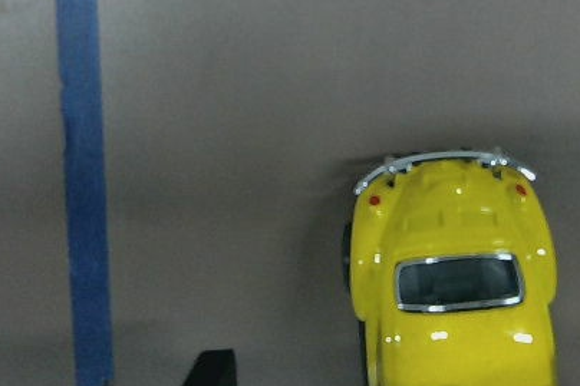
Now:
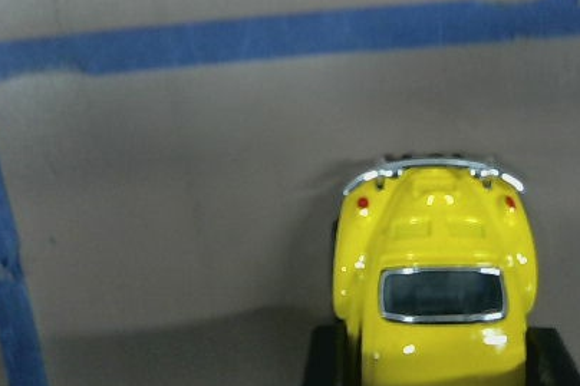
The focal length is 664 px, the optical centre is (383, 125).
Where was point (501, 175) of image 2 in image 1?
moved
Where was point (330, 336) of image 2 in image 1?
on the gripper
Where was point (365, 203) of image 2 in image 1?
moved
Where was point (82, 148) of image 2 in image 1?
out of view
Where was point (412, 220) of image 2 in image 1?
moved
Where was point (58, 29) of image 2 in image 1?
out of view
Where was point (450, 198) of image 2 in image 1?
moved
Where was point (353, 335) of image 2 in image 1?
on the gripper
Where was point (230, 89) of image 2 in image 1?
out of view
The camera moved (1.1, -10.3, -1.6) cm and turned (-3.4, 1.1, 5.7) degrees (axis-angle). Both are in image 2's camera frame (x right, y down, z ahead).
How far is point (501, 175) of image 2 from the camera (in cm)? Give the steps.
Match in image 1: it moved, so can't triangulate
Depth by eye ≈ 15.8 cm
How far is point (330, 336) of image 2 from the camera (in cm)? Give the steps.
Match in image 1: it moves with the camera, so can't triangulate
Depth by eye ≈ 14.1 cm
